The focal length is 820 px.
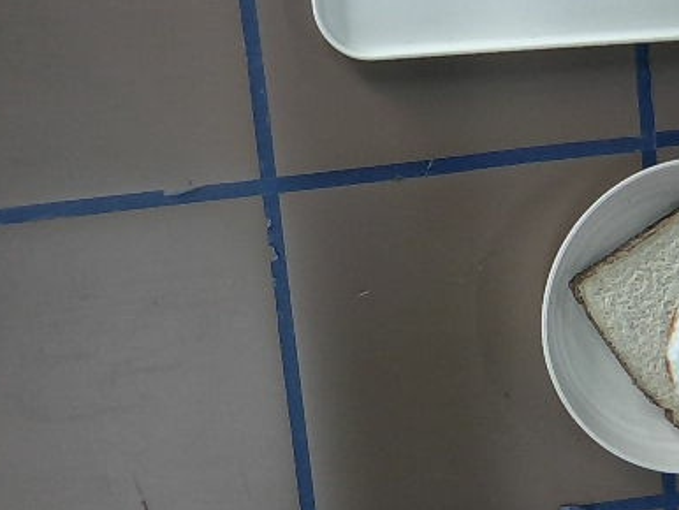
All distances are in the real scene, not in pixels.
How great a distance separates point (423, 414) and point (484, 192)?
0.15 metres

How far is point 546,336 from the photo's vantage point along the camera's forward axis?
494 millimetres

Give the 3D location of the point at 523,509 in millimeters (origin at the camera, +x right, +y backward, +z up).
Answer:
(122, -536, -168)

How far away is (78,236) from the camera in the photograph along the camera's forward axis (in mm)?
504

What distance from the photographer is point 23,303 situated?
1.663 feet

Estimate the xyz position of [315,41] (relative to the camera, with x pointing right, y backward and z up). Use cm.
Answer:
(-1.4, -50.0, 13.0)

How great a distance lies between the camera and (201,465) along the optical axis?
1.715 feet

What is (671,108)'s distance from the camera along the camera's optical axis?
51.5 cm

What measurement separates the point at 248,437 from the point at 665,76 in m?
0.35

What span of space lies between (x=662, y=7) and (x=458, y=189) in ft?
0.55

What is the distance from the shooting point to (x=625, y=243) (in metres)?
0.51

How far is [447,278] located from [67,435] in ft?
0.85

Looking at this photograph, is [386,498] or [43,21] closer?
[43,21]

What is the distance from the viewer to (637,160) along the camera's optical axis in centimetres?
51.7

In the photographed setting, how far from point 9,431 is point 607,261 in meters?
0.39

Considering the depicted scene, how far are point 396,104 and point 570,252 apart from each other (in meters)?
0.14

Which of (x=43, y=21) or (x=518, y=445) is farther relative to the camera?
(x=518, y=445)

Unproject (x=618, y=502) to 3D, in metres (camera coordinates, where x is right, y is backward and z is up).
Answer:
(0.186, -0.540, -0.165)

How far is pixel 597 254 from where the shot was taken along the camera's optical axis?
513 millimetres

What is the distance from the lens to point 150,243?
1.663 feet
